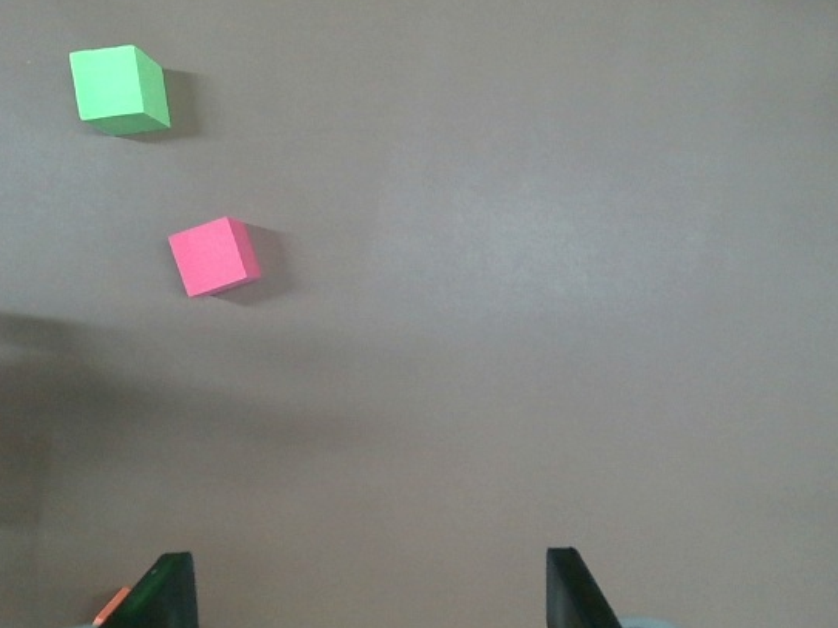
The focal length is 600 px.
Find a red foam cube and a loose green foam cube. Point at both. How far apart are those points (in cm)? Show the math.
Red foam cube: pixel (213, 258), depth ≈ 55.9 cm
Loose green foam cube: pixel (119, 88), depth ≈ 54.5 cm
Offset across the image ≈ 17.6 cm
Depth offset = 55.9 - 54.5 = 1.4 cm
Total distance = √(offset across the image² + depth offset²) = √(17.6² + 1.4²) = 17.7 cm
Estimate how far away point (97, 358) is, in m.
0.630
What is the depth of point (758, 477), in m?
0.638
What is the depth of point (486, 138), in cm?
60.6
